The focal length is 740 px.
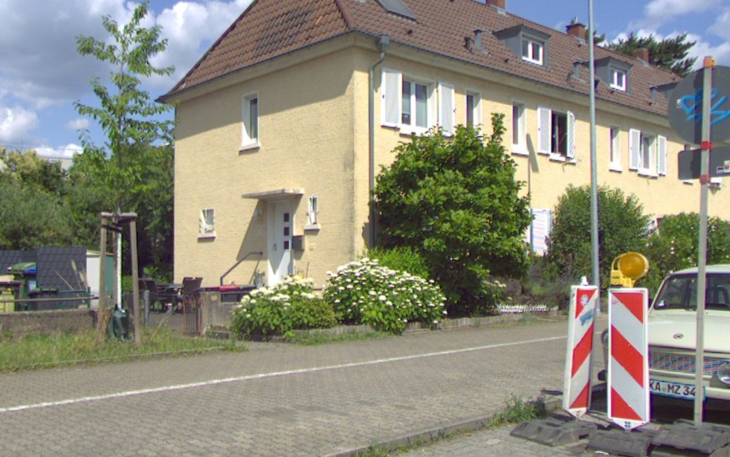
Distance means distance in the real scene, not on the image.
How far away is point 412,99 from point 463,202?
12.9ft

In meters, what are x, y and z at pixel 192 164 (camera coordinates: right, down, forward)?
(-5.14, -1.87, 21.68)

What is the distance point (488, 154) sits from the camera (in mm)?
16223

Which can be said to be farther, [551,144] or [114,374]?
[551,144]

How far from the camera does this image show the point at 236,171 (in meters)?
20.2

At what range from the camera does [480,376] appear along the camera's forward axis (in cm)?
878

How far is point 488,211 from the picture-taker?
15350 millimetres

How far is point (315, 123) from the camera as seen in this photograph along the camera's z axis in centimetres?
1806

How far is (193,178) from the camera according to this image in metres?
21.6

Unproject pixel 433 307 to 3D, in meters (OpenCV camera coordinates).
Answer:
(1.25, 1.43, 14.33)

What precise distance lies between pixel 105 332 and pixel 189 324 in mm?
4111

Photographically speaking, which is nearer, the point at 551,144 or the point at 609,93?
the point at 551,144

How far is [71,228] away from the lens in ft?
88.2

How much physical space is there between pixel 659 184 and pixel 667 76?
9.54 metres

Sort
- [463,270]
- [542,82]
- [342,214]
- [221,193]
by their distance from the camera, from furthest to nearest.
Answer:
[542,82], [221,193], [342,214], [463,270]

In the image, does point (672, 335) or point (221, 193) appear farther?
point (221, 193)

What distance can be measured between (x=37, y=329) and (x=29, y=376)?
150 inches

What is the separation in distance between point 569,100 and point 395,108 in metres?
7.96

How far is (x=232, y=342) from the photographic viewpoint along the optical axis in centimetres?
1230

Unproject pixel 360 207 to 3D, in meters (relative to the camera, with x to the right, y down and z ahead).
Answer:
(-0.14, -0.46, 17.16)

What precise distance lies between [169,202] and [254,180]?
7.40m

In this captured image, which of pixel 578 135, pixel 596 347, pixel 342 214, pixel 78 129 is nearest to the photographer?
pixel 596 347

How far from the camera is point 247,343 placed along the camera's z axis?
1083 centimetres
